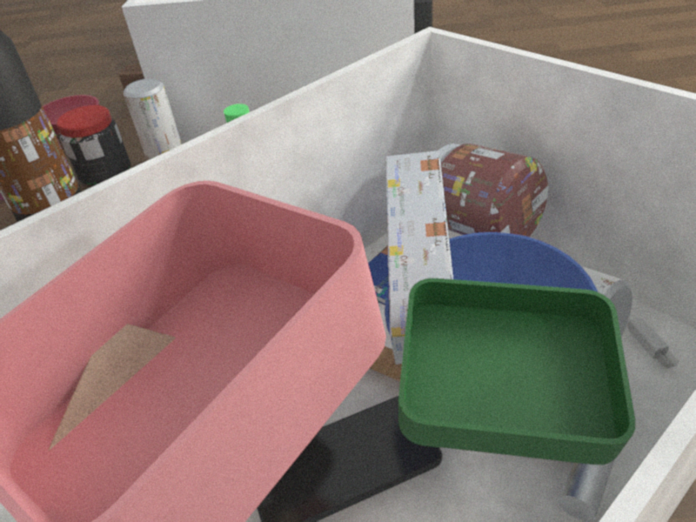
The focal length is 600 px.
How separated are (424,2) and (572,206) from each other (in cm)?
61.6

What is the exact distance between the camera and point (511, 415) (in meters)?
0.366

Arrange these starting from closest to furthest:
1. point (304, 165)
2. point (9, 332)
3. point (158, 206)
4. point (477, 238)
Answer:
1. point (9, 332)
2. point (158, 206)
3. point (477, 238)
4. point (304, 165)

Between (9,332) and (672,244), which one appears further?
(672,244)

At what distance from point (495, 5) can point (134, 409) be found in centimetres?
122.1

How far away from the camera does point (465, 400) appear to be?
0.374 m

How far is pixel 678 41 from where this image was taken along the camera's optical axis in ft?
3.520

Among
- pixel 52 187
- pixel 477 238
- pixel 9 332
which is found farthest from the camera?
pixel 52 187

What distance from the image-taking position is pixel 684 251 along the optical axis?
538 millimetres

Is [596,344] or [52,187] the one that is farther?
[52,187]

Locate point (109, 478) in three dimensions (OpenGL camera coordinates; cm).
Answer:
(-12.9, -11.8, -32.4)

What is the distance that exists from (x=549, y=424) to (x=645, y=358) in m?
0.242

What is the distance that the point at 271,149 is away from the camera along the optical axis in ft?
1.774

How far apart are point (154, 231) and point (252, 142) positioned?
16.4 centimetres

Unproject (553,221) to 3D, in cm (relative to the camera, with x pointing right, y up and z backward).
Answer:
(21.6, 4.2, -63.1)

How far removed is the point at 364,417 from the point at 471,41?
0.375 meters

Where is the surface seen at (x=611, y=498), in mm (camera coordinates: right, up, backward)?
(199, -180, -454)

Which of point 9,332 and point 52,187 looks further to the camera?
point 52,187

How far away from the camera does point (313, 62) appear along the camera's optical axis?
82.5cm

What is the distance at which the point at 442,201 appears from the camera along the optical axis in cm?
49.0

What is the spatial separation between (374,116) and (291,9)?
0.261 m

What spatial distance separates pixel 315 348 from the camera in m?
0.298

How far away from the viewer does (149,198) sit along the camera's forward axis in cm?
47.4
